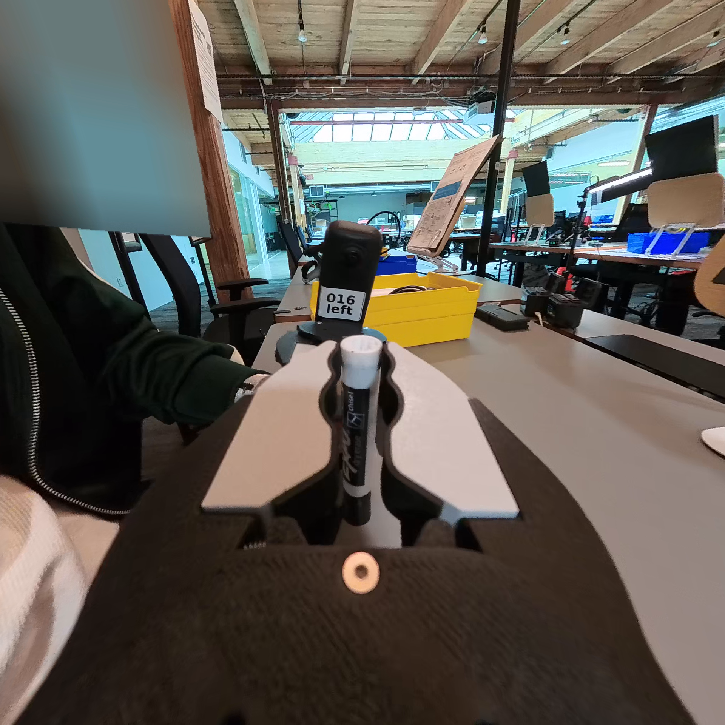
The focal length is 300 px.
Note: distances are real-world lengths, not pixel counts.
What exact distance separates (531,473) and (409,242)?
146.1cm

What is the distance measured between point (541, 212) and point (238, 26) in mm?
4607

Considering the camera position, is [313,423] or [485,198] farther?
[485,198]

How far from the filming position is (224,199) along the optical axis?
1.63m

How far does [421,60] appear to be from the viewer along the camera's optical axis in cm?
458.5

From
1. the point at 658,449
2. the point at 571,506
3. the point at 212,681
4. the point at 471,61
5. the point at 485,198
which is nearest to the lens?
the point at 212,681

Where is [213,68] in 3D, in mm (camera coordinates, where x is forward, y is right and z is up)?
(1560, -766, 1506)

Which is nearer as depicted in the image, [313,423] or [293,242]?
[313,423]

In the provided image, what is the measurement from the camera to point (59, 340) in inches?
10.43

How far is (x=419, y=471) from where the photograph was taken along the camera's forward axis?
0.237ft

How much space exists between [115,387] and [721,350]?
0.84 m

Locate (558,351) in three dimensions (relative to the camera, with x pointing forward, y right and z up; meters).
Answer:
(0.512, 0.330, 0.018)

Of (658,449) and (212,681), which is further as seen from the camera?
(658,449)

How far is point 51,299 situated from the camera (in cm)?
27.5

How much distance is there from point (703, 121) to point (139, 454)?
2.19 meters

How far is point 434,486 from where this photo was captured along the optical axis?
0.07 metres

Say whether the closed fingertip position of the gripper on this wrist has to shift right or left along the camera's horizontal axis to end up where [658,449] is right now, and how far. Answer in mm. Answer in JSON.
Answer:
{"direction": "right", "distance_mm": 283}

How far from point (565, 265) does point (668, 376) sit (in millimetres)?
2019

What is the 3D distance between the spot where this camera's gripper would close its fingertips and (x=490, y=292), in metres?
0.92

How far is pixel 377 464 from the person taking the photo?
285 millimetres

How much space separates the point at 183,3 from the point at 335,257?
1971 mm

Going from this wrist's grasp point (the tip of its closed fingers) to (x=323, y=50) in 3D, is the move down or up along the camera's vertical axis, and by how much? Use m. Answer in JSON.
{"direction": "up", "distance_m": 4.677}

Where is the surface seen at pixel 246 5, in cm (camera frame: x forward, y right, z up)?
(330.1, -126.4, 387.0)

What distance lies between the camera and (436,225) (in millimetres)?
1224

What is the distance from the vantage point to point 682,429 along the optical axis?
315mm

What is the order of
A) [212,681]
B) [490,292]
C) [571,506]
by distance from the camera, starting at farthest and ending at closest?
[490,292] → [571,506] → [212,681]

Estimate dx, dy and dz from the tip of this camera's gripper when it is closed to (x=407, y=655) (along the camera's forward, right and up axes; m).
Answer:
(-0.104, 0.007, -0.048)
